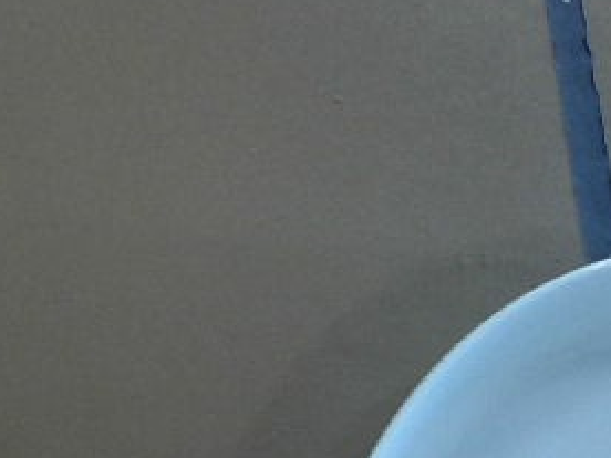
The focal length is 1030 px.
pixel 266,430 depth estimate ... 19.3 cm
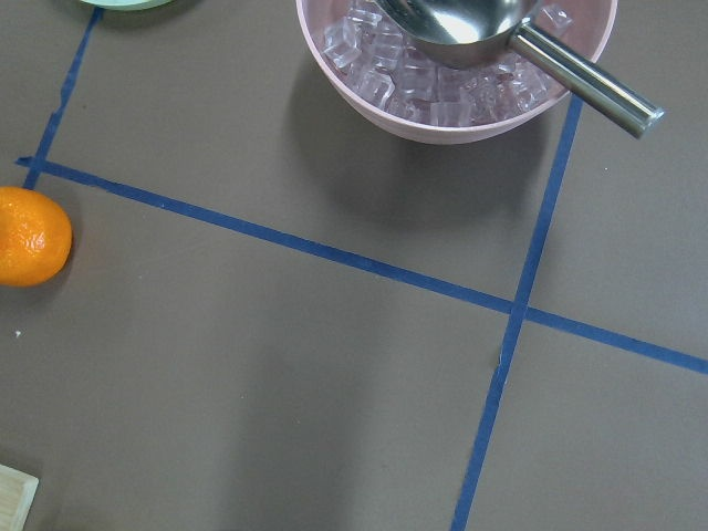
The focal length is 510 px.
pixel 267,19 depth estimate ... 42.2 cm
